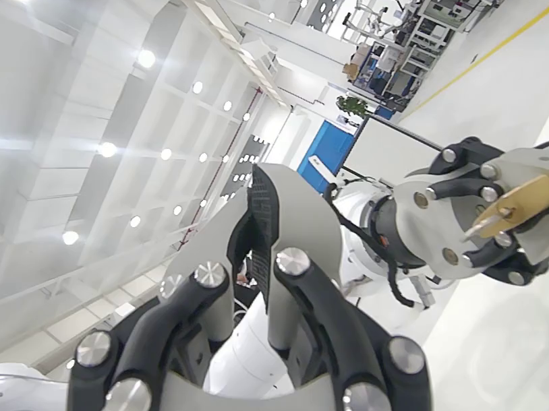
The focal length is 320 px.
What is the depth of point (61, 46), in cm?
350.2
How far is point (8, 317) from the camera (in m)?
4.153
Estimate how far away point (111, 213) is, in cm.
510.5
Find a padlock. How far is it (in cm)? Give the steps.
Pixel: (547, 188)
Opposite edges: (528, 181), (545, 209)
Apparent span = √((545 − 528)² + (209 − 181)²) = 33 px
True span ≈ 1.3 cm
Depth = focal length × true span / apparent span = 320 × 1.3 / 33 = 12.6 cm
